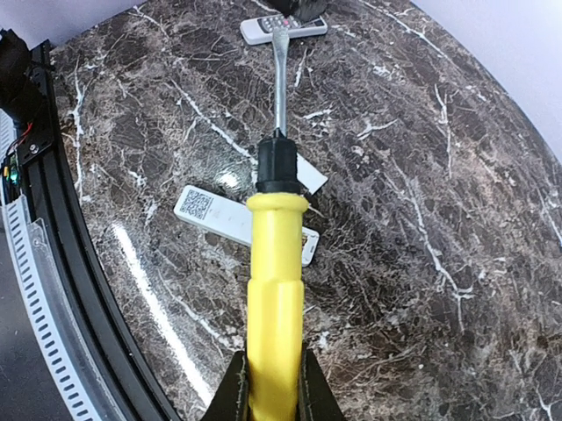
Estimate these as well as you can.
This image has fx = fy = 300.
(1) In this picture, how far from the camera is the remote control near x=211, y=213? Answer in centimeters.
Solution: Somewhere near 29.9 cm.
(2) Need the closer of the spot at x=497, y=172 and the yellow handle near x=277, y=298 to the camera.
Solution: The yellow handle near x=277, y=298, I think.
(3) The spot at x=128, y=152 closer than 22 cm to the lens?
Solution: No.
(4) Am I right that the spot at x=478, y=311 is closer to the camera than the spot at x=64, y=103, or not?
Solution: Yes.
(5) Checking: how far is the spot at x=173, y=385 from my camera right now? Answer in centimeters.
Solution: Roughly 26.0 cm from the viewpoint.
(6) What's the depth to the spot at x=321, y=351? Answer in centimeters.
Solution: The depth is 27.8 cm.
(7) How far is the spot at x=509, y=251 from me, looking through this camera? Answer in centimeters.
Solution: Estimated at 31.7 cm.
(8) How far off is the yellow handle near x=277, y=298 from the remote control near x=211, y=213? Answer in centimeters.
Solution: Approximately 22.9 cm.
